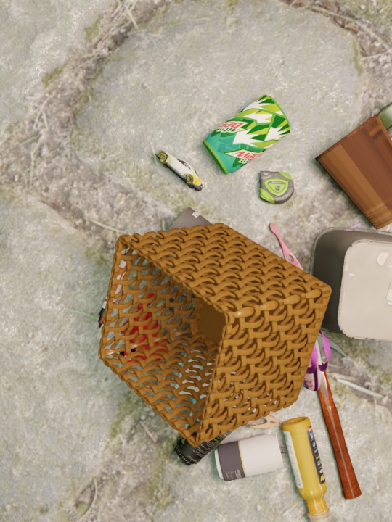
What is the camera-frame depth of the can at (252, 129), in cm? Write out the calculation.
Edges: (212, 158), (281, 109)
True size across the view: about 15.3 cm
Apparent size = sqrt((281 - 212)^2 + (158 - 109)^2) = 85 px
Focal length: about 670 px
Distance = focal length * true size / apparent size = 670 * 15.3 / 85 = 120.6 cm
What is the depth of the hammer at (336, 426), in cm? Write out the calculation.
Edges: (318, 372), (354, 498)
True size across the view: about 23.8 cm
Apparent size = sqrt((354 - 318)^2 + (498 - 372)^2) = 131 px
Distance = focal length * true size / apparent size = 670 * 23.8 / 131 = 121.7 cm
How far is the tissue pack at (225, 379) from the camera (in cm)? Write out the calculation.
Edges: (168, 366), (279, 366)
True size across the view: about 19.4 cm
Apparent size = 279 - 168 = 111 px
Distance = focal length * true size / apparent size = 670 * 19.4 / 111 = 117.1 cm
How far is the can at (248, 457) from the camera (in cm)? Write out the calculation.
Edges: (215, 464), (281, 450)
True size across the view: about 12.0 cm
Apparent size = sqrt((281 - 215)^2 + (464 - 450)^2) = 67 px
Distance = focal length * true size / apparent size = 670 * 12.0 / 67 = 120.0 cm
